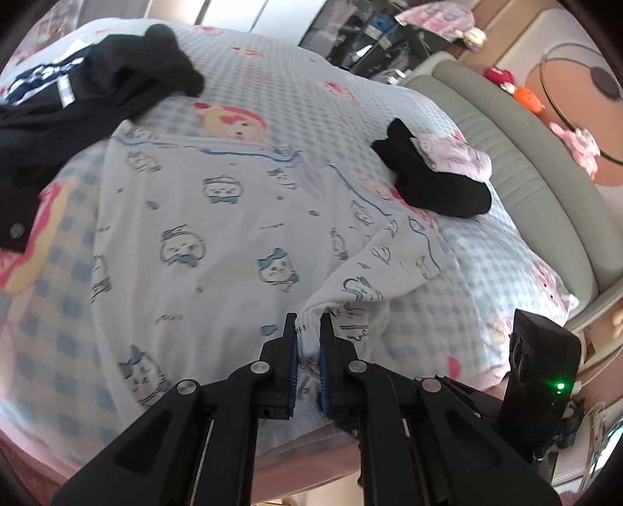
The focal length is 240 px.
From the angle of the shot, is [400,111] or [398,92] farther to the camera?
[398,92]

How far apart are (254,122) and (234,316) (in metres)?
0.314

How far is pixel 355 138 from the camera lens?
465mm

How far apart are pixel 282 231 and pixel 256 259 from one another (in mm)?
43

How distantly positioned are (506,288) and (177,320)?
21.11 inches

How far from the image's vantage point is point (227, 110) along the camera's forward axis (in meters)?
0.321

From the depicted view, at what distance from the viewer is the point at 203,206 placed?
0.639ft

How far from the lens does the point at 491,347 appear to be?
11.67 inches

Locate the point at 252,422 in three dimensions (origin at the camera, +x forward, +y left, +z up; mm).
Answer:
(57, 16, -48)

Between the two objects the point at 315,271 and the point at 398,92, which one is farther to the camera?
the point at 398,92

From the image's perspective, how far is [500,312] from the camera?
0.333m

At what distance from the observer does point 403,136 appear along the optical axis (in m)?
0.472

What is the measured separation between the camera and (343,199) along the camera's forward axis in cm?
30.9

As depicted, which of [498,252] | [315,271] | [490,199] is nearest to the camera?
[315,271]

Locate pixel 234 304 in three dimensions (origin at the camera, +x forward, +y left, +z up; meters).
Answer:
(0.163, 0.050, -0.033)

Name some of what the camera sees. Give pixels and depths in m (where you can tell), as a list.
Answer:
- dark garment (97, 78)
- checked bed cover (273, 78): 0.500 m

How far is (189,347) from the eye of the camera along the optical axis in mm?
129

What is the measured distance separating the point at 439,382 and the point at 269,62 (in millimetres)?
884
